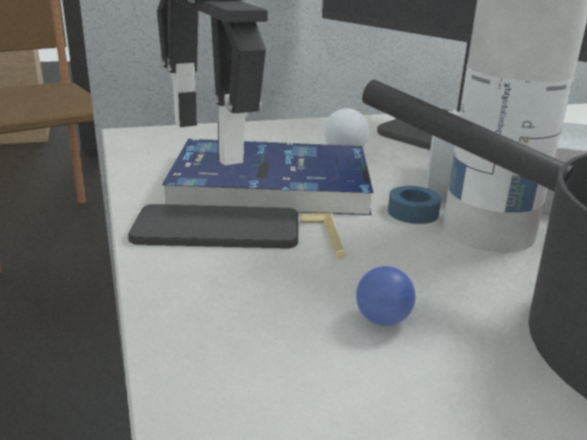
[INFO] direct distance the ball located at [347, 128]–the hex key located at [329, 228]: 0.208 m
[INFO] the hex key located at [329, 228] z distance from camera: 0.551 m
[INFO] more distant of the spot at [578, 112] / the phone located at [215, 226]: The spot at [578, 112]
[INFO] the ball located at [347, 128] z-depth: 0.719 m
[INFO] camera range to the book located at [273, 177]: 0.613 m
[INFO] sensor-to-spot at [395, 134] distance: 0.809 m
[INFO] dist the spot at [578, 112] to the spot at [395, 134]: 0.386 m
